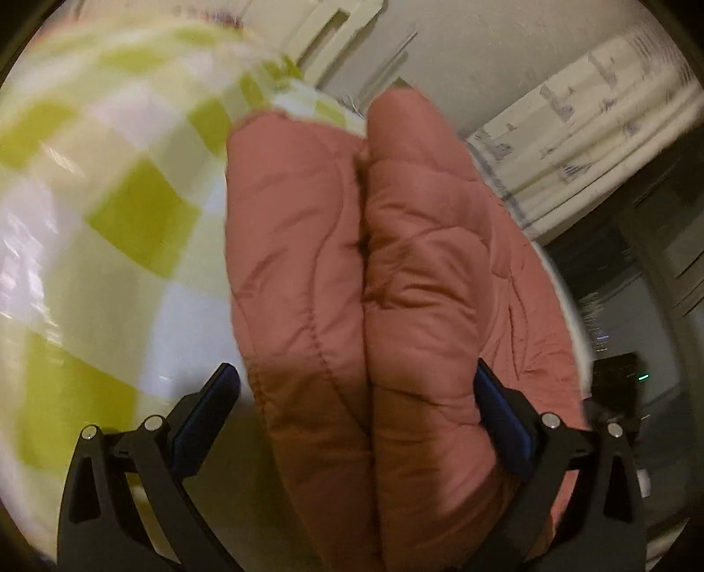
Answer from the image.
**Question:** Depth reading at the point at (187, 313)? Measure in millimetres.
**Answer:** 128

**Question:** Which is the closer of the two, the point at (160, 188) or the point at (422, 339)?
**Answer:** point at (422, 339)

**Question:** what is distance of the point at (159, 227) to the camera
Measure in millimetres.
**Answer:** 131

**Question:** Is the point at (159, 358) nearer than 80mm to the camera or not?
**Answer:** no

